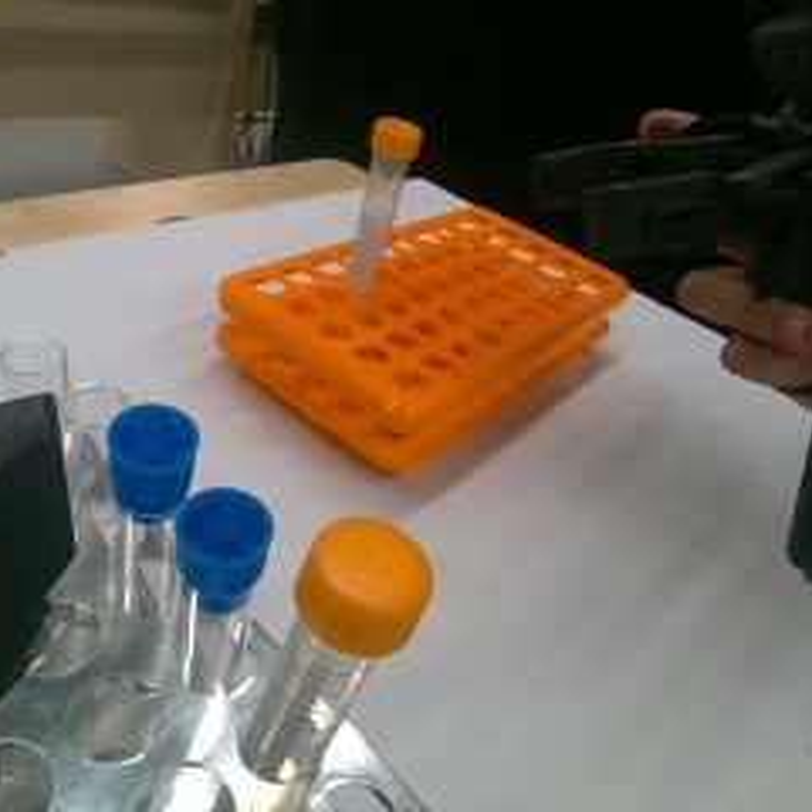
Q: If the picture were rotated 90 degrees to the right, would the orange-capped tube at pixel (363,580) sit below or above the blue cap at pixel (224,519)?
[a] below [b] above
A: [a] below
Q: Turn the photo upside down with a half-turn. Is the blue cap at pixel (224,519) then to the left or right of the orange-capped tube at pixel (363,580)?
[a] right [b] left
A: [a] right
